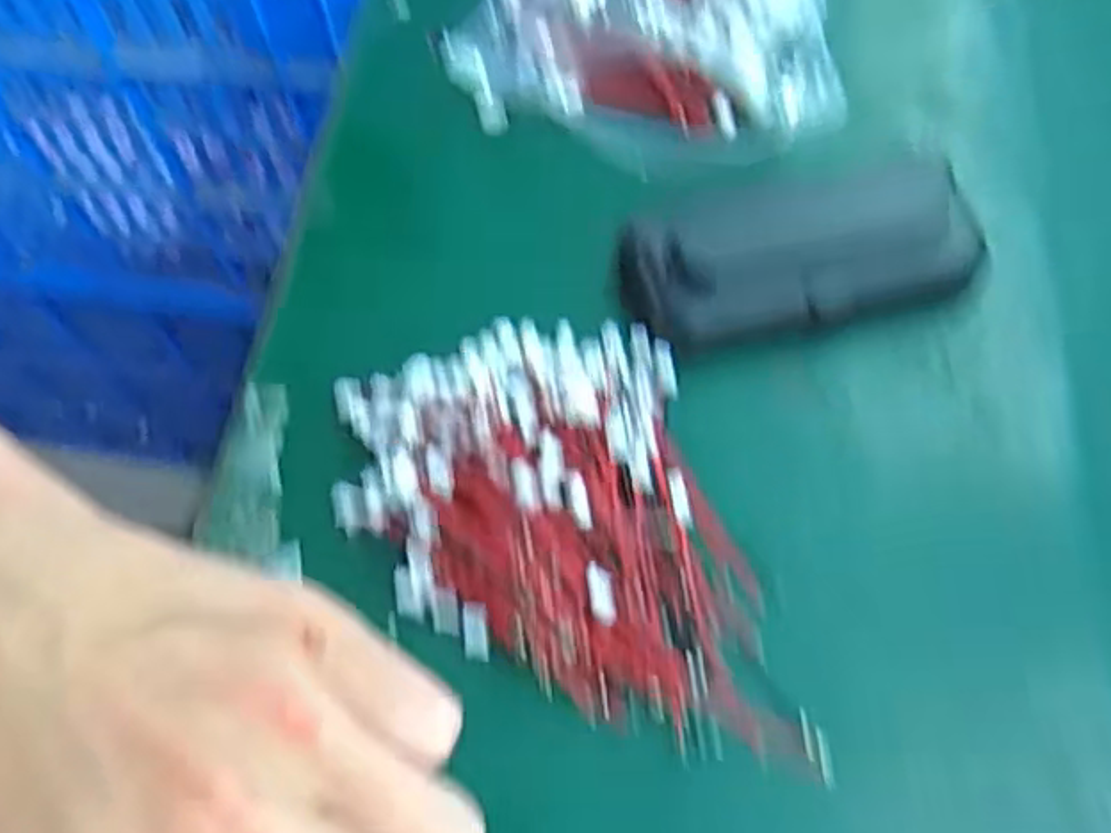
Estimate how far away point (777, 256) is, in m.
0.30
